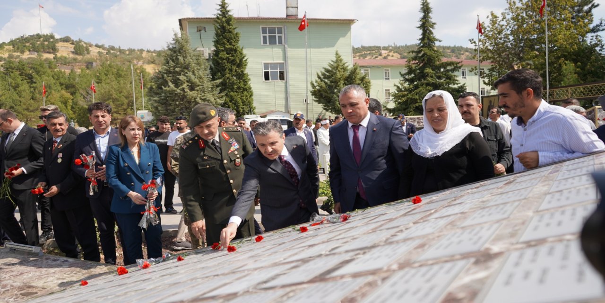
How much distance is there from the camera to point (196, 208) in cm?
398

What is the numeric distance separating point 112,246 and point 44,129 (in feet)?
11.6

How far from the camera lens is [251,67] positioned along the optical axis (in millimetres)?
37312

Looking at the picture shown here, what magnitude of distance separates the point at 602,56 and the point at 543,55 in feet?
13.5

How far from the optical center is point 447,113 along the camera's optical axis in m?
3.40

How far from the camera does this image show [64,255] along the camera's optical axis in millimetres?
5828

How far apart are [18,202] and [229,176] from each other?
397cm

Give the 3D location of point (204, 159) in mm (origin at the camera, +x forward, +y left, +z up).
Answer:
(4102, 934, -74)

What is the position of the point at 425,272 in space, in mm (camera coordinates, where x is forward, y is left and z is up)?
(875, -250, -245)

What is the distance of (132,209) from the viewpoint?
4535mm

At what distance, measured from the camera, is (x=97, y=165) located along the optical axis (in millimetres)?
5207

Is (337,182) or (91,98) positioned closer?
(337,182)

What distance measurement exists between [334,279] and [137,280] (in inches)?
57.1

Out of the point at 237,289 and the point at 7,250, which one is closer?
the point at 237,289

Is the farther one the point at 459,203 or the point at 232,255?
the point at 232,255

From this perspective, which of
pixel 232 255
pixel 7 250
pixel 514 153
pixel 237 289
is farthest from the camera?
pixel 7 250

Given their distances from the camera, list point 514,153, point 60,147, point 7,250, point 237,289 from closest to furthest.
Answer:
point 237,289 < point 514,153 < point 7,250 < point 60,147

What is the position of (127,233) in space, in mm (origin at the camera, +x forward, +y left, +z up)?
(4582, 1859, -868)

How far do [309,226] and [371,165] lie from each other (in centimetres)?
116

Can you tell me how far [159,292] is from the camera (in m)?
1.58

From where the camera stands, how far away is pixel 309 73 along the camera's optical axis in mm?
37844

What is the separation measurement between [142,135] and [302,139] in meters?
2.12

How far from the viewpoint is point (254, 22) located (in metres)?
37.2
